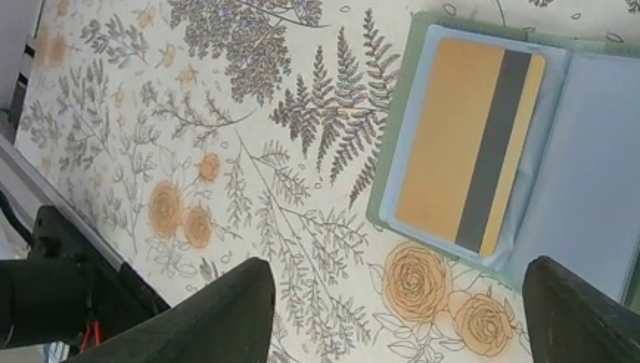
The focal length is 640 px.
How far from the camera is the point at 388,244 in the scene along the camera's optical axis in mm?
312

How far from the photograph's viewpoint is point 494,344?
0.877 feet

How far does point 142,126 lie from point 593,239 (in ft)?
1.142

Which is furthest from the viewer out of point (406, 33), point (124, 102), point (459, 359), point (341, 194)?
point (124, 102)

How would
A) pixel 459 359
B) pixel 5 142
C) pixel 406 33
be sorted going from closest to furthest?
pixel 459 359, pixel 406 33, pixel 5 142

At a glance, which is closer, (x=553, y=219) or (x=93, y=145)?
(x=553, y=219)

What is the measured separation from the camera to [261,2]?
0.390 meters

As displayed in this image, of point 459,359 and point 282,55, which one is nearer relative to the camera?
point 459,359

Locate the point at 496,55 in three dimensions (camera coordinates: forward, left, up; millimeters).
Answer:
(261, -74, 53)

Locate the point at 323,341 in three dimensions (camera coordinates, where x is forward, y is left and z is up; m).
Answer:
(0.340, -0.003, -0.085)

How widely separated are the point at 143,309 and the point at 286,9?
0.227 meters

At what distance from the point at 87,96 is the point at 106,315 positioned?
6.98 inches

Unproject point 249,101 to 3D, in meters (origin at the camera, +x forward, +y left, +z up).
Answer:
(0.393, 0.041, 0.048)

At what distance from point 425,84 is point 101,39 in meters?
0.332

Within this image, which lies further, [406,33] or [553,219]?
[406,33]

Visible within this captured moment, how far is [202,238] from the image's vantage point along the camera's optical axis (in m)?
0.420

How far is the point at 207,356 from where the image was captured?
0.334 ft

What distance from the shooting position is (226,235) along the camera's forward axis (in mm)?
402

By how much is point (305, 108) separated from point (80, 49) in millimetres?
277

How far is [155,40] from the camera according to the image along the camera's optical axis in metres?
0.471

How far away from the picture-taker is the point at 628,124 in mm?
217

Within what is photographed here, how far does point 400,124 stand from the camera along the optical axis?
0.311m

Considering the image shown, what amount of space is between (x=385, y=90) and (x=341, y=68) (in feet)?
0.113
